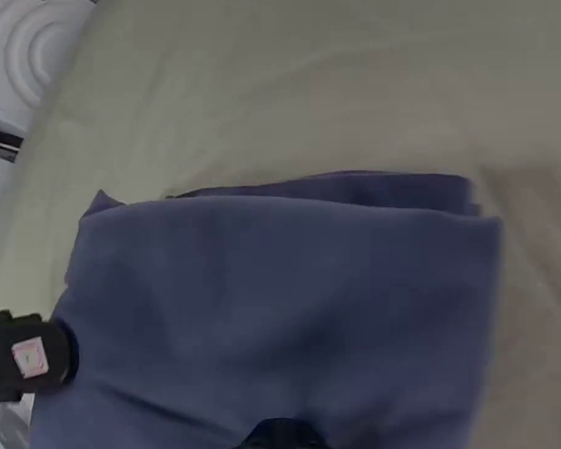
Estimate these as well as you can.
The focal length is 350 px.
Prompt: Distance of point (476, 228) from the lens?
Response: Around 4.2 inches

Prompt: Let me know the depth of point (492, 210).
Response: Around 4.7 inches

Prompt: Need to know the nearer one: point (156, 86) or point (191, 338).
Response: Point (191, 338)

Prompt: How distant is point (476, 228) from point (318, 106)?
Response: Around 4.4 inches

Prompt: Check which of point (537, 211) and point (26, 379) is farther from the camera.
Response: Point (26, 379)

Prompt: How far off is point (318, 106) from whoever took this picture?
Response: Around 7.2 inches

Prompt: How far are point (492, 210) and point (537, 211) from each other?
Response: Around 0.7 inches

